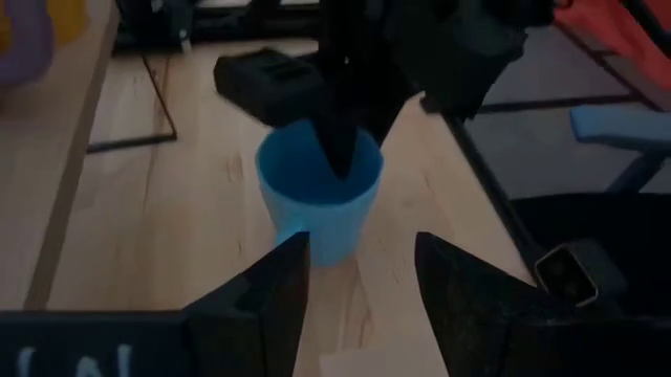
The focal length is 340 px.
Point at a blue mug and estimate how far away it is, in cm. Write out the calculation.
Pixel: (308, 214)
Endpoints: (260, 184), (371, 203)
Apparent size = √((371 - 260)² + (203 - 184)²) = 113 px
Real size ≈ 7.2 cm
Depth = focal length × real size / apparent size = 340 × 7.2 / 113 = 21.7 cm
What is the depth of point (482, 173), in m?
0.36
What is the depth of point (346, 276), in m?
0.28
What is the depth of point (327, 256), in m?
0.26
